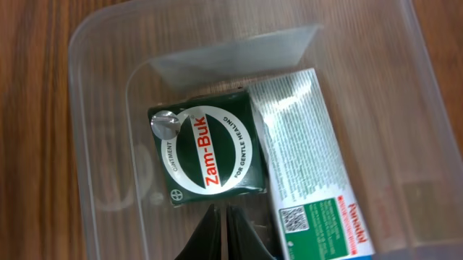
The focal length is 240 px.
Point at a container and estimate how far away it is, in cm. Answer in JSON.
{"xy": [364, 50], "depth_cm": 18.9}
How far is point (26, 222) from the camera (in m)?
0.182
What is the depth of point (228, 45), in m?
0.192
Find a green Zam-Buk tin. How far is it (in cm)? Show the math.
Position in the image: (203, 127)
Endpoints: (197, 99), (216, 198)
Apparent span = sqrt((216 - 197)**2 + (198 - 99)**2) = 101 px
Actual span ~ 6.3 cm
Distance from the camera = focal length * actual span / apparent span = 240 * 6.3 / 101 = 15.0 cm
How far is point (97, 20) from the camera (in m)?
0.198
